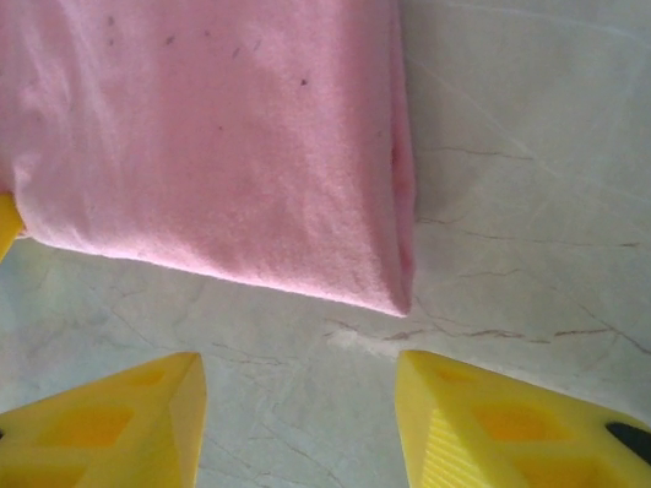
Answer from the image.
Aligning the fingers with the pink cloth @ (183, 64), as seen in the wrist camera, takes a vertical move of 45 mm up.
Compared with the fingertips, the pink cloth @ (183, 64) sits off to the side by 33 mm to the left.
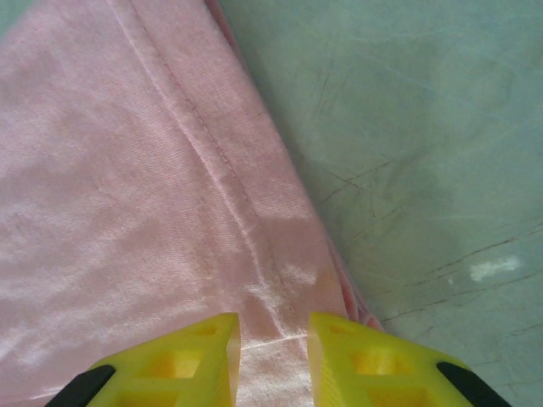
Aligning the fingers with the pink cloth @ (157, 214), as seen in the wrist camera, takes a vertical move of 24 mm up.
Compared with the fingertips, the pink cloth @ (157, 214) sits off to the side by 36 mm to the left.
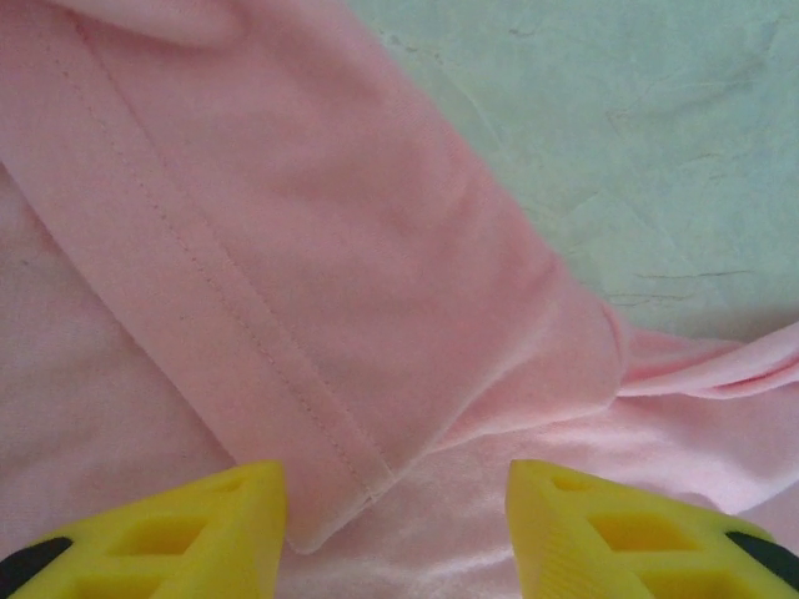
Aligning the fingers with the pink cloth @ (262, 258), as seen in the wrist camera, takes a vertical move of 35 mm up.
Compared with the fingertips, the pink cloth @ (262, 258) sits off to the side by 28 mm to the left.
